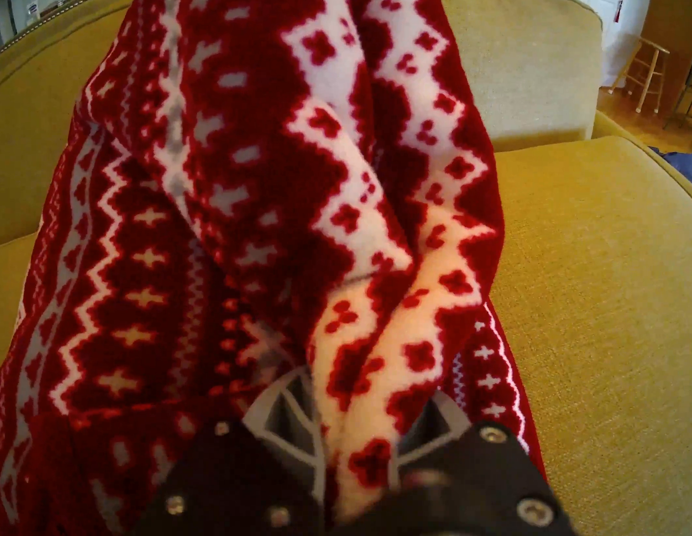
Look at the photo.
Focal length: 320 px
What's the distance from my viewpoint to point [621, 339] (cm)? Just the number.

23.0

distance camera point [459, 35]
[cm] Just the number.

42.7

I'd like the distance from the camera to point [518, 291]. [cm] Just the number.

26.9

